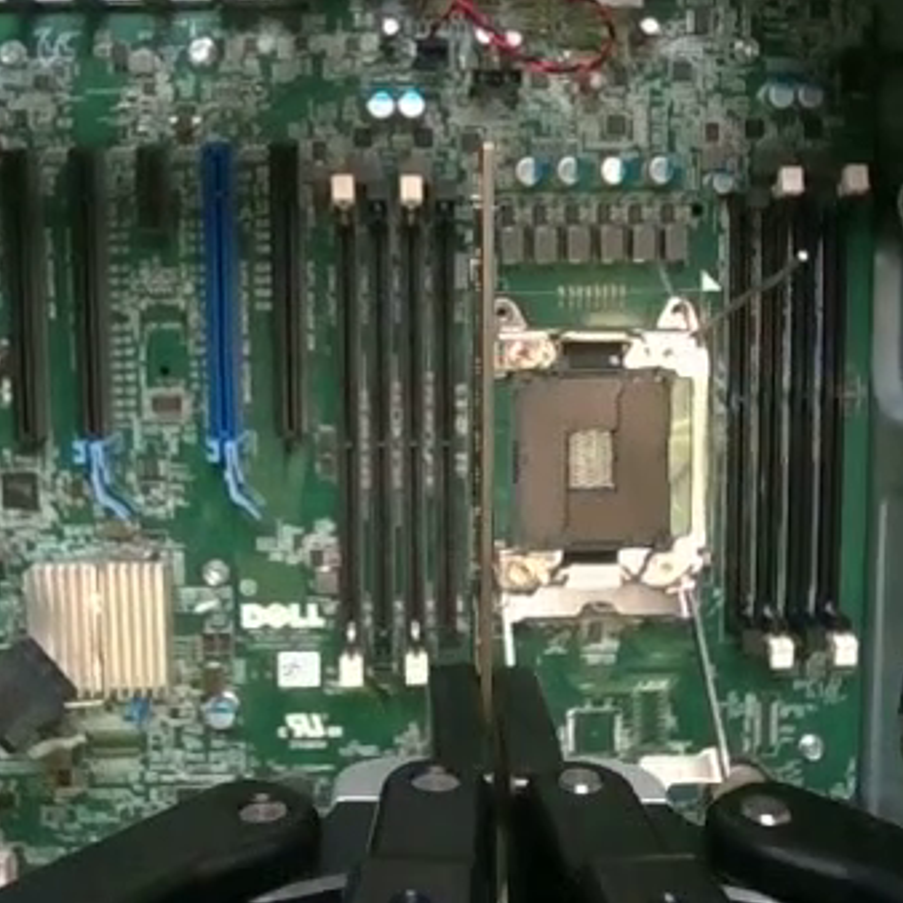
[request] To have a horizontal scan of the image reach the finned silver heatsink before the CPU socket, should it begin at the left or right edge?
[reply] left
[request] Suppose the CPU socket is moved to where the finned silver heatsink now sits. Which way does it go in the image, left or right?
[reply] left
